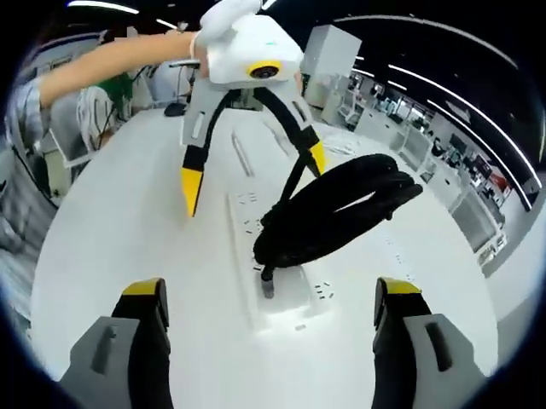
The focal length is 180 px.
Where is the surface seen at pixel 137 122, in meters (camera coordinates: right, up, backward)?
(-0.415, 0.253, -0.403)

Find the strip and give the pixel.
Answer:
[295,298]

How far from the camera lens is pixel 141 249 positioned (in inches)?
6.83

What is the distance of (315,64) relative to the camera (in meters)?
3.246

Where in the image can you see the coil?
(340, 212)

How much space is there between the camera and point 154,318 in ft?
0.198

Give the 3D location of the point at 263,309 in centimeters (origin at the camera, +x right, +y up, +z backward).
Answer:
(-0.8, -10.0, -14.9)

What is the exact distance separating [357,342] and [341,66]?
4.893 m

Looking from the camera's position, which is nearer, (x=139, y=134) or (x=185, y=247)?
(x=185, y=247)

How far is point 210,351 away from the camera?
120 millimetres

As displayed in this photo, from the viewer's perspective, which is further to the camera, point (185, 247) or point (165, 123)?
point (165, 123)

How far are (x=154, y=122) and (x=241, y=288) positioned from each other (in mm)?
514

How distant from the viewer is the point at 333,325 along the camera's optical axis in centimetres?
16.2

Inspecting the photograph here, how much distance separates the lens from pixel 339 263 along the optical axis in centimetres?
22.6

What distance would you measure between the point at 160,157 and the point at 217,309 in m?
0.299

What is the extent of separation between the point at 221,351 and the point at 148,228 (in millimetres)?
172

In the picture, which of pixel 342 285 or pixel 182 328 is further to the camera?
pixel 342 285

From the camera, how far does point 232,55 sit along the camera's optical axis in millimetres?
87

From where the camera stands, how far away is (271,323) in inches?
5.85
